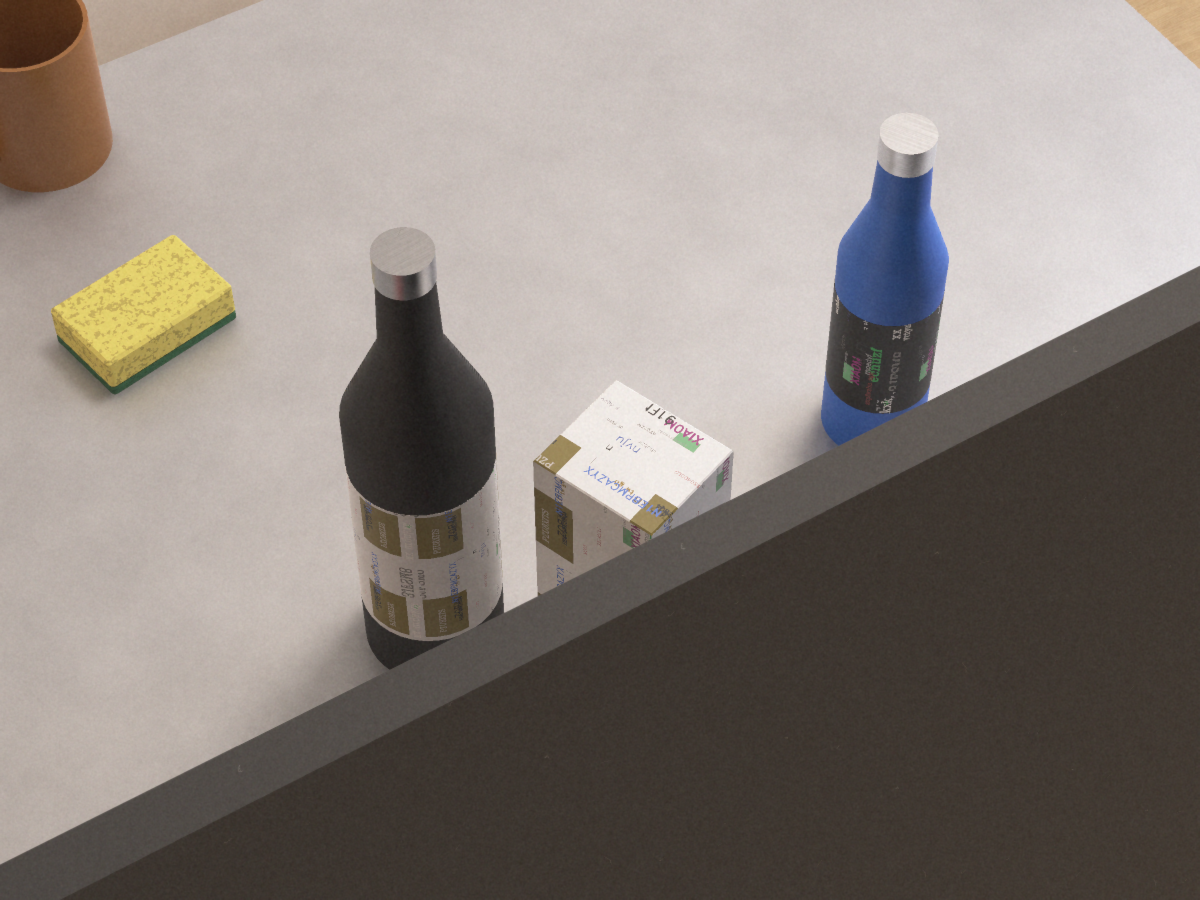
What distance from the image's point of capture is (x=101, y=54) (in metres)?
1.98

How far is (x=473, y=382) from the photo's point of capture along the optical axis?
127.8cm

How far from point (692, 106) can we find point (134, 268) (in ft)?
1.23

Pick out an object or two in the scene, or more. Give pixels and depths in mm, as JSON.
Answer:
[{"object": "sponge", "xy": [143, 314], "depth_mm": 1541}]

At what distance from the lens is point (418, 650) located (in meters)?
1.39

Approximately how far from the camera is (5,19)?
5.347 ft

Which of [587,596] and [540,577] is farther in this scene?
[540,577]

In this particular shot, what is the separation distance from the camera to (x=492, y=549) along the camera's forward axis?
1360mm

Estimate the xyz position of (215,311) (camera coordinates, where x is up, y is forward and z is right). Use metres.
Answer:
(0.082, 1.559, -0.227)

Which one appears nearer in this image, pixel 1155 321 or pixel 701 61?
pixel 1155 321

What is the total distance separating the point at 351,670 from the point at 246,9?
1.745 feet

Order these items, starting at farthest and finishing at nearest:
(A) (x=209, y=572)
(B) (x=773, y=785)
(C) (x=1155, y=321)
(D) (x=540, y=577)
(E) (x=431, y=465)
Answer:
1. (A) (x=209, y=572)
2. (D) (x=540, y=577)
3. (E) (x=431, y=465)
4. (B) (x=773, y=785)
5. (C) (x=1155, y=321)

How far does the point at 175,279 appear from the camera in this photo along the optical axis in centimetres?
155.8

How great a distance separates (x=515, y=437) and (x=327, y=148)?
0.866 feet

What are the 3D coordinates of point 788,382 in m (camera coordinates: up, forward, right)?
(0.040, 1.547, 0.111)

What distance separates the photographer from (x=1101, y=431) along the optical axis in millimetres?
926

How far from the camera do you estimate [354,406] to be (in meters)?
1.27

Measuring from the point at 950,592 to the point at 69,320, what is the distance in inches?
29.26
